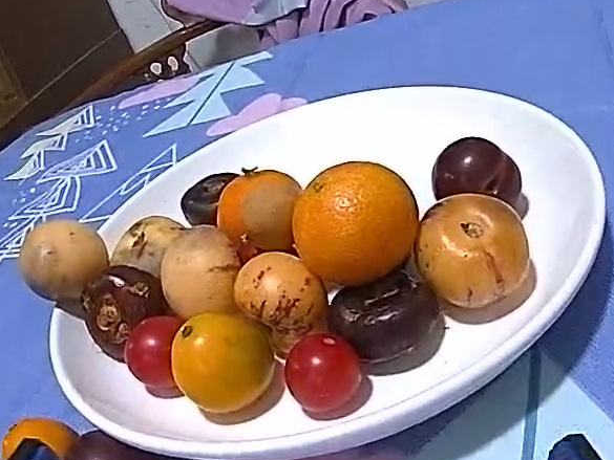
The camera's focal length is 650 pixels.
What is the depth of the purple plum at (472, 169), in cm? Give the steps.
Actual size: about 3.9 cm
Opposite edges: (434, 166), (521, 173)
Apparent size = sqrt((521 - 434)^2 + (173 - 166)^2) = 87 px
Distance from the camera = focal length * actual size / apparent size = 650 * 3.9 / 87 = 29.1 cm
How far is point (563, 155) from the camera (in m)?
0.273
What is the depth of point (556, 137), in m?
0.280
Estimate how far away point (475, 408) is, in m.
0.222
